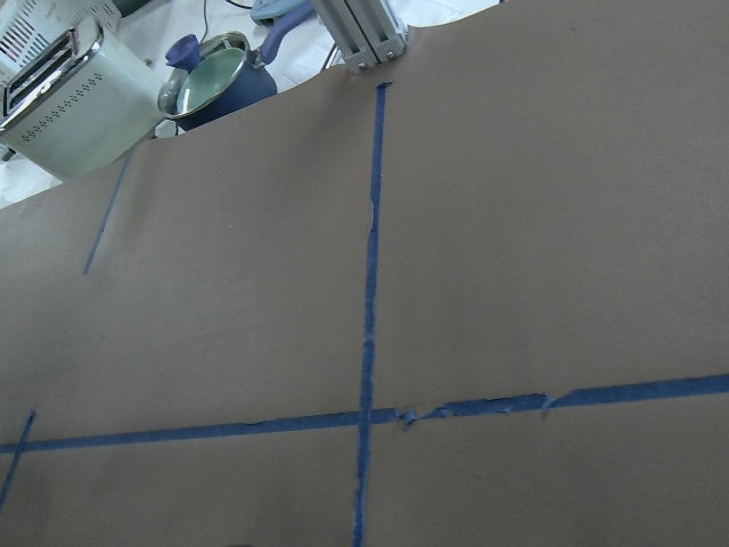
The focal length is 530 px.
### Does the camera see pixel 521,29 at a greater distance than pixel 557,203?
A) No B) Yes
B

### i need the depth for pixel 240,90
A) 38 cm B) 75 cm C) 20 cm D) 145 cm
B

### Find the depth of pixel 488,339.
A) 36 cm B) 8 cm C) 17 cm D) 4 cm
A

